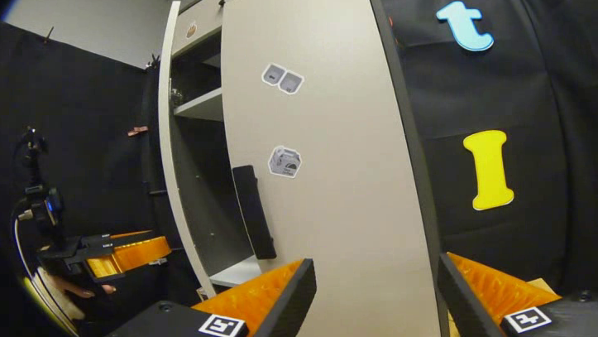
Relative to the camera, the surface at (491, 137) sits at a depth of 0.716 m.
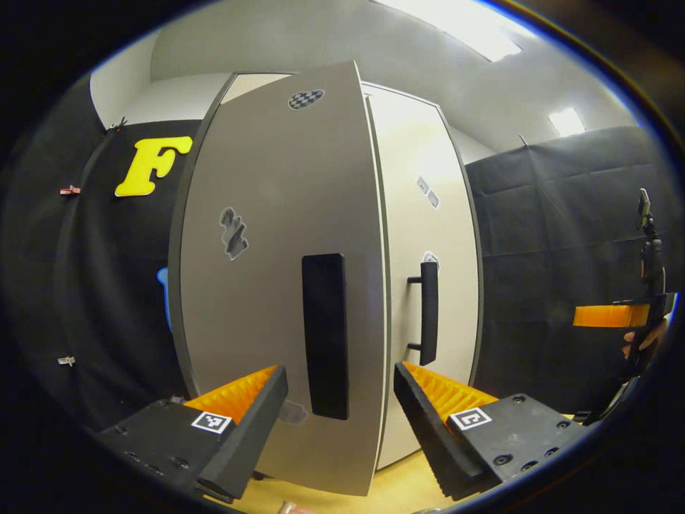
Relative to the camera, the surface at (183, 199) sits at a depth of 0.255 m.
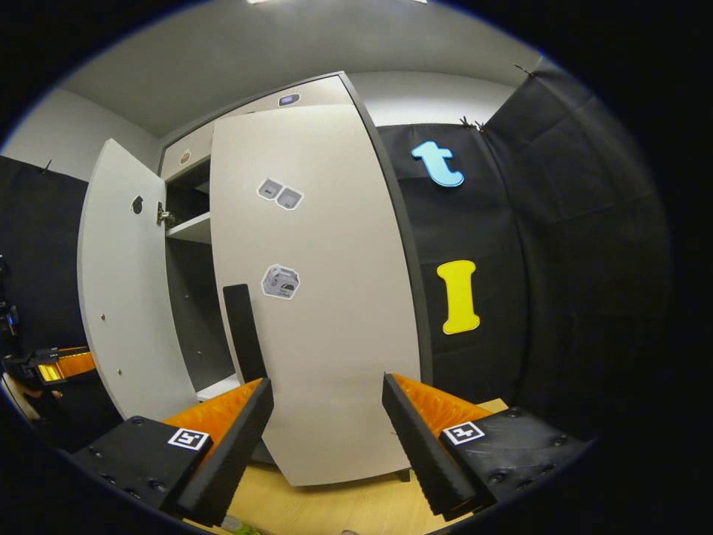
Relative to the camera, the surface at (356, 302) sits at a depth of 0.296 m.
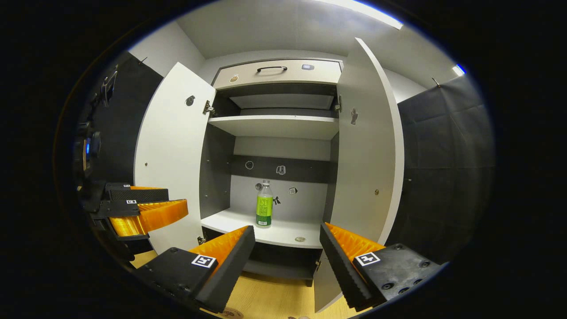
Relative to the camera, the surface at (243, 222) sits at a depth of 0.504 m.
